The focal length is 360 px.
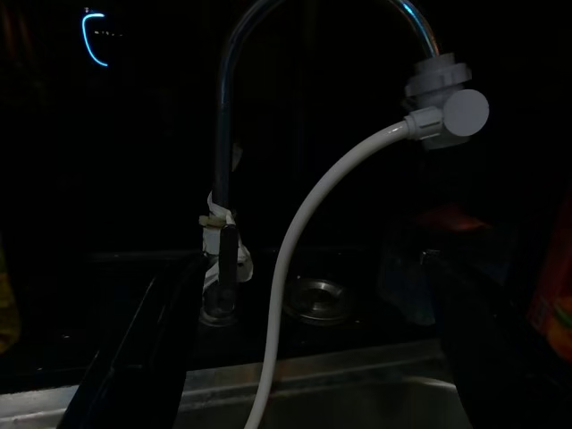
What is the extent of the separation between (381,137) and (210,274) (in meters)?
0.168

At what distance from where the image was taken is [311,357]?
33.0 centimetres

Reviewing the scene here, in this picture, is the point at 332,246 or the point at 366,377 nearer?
the point at 366,377

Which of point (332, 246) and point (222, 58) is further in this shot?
point (332, 246)

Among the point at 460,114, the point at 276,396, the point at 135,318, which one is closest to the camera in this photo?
the point at 135,318

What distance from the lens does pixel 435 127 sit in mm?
229

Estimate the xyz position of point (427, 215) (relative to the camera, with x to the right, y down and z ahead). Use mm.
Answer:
(148, 10, 378)

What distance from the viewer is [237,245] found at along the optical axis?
27.3 centimetres

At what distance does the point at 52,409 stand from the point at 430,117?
1.098 feet

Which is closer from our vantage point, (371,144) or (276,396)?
(371,144)

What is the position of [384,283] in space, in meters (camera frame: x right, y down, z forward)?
(0.107, 0.084, 0.393)

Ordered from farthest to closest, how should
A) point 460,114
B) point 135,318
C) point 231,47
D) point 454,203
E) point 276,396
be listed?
point 454,203 → point 276,396 → point 231,47 → point 460,114 → point 135,318

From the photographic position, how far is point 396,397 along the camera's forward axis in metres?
0.327

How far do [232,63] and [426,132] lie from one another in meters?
0.147

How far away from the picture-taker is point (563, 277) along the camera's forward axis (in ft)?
1.051

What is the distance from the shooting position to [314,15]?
0.313m

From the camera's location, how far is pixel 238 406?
30.1 centimetres

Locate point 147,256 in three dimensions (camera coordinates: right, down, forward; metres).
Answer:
(-0.141, 0.051, 0.364)

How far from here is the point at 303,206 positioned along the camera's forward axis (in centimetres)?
25.2

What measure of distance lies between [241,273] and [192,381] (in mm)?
103

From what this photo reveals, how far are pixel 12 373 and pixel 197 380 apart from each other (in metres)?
0.138

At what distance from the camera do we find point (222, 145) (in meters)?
0.287

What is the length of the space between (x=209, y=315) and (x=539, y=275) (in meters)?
0.327
